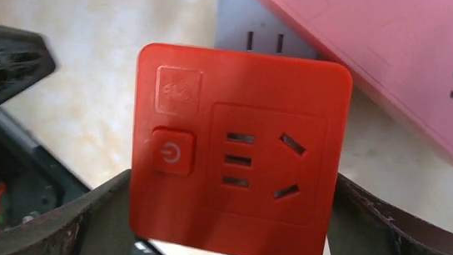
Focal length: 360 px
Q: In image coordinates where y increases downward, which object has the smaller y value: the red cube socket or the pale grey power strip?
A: The pale grey power strip
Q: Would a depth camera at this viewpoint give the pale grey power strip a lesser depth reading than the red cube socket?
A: No
